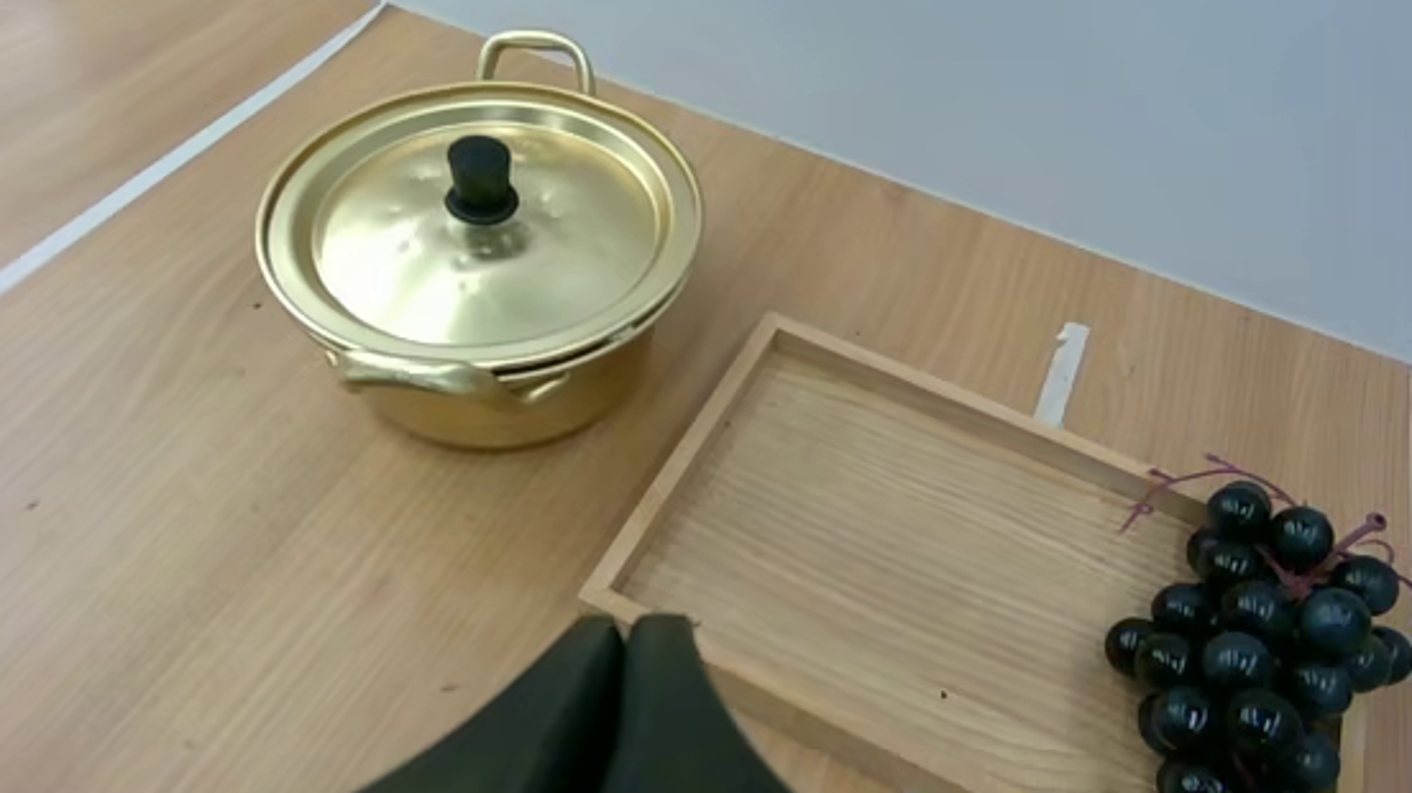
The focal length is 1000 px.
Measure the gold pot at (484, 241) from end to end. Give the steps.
True size ≈ 16.7 cm
Edges: (384, 102), (614, 402)
Size in pixels = √((614 − 384)² + (402 − 102)²) = 378 px
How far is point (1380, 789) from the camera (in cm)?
35.0
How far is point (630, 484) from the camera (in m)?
0.404
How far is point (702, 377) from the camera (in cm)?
44.4
